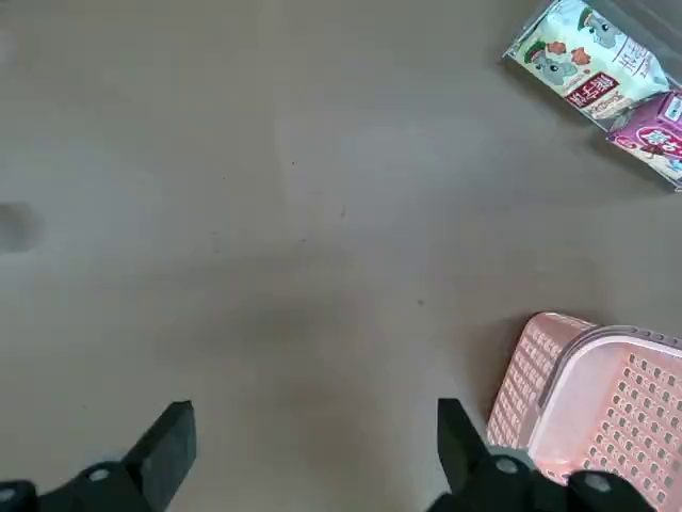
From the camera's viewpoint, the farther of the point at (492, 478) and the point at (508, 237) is the point at (508, 237).
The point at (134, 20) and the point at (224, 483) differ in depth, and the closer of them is the point at (134, 20).
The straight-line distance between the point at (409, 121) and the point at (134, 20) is 411 mm.
